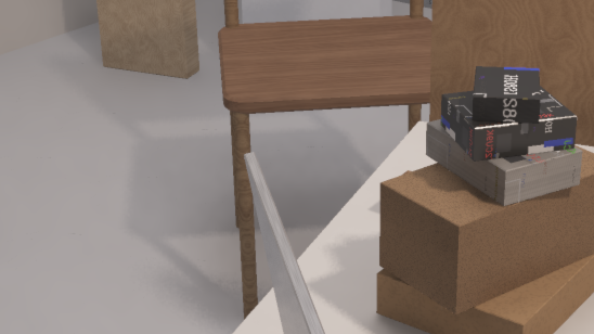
How far would I have to move to get from the box at pixel <506, 94> to the spot at pixel <453, 251> in a straight line? (Unit: feet)
0.4 feet

The spot at pixel <453, 251> — depth? (Unit: feet)
3.0 feet

Give me the direct distance from the spot at pixel <347, 279> to the spot at pixel <583, 99>. (Unit: feet)
1.6 feet

distance camera the spot at pixel <245, 248>
(Unit: feet)
7.0 feet

does the box at pixel <506, 94> sit closer to the lens than the spot at pixel <40, 210> does
True or false?
true

Guess how far the spot at pixel <284, 71> is from the lens. (Unit: feet)
6.9 feet

